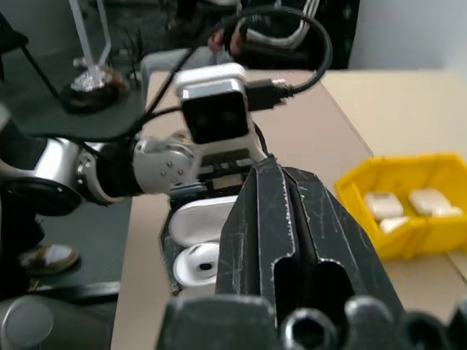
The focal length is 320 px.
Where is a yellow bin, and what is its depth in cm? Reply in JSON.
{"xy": [446, 173], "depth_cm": 43.8}
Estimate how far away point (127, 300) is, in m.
0.326
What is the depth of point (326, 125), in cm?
60.5
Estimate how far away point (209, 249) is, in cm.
16.3
